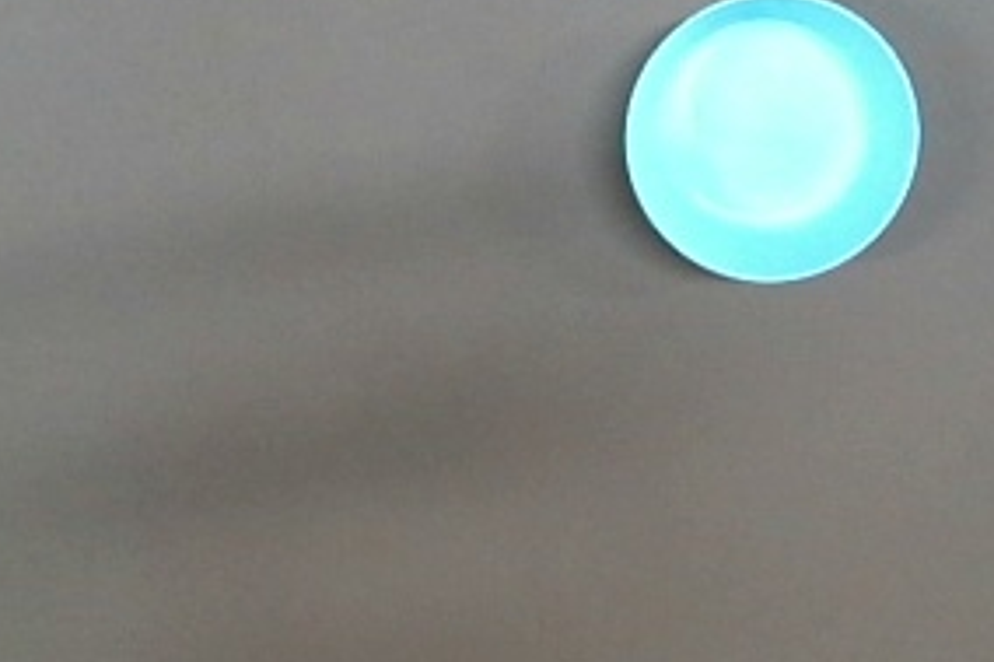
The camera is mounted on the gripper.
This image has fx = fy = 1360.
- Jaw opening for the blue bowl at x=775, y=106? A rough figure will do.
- 12 cm
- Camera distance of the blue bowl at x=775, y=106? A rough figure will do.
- 58 cm
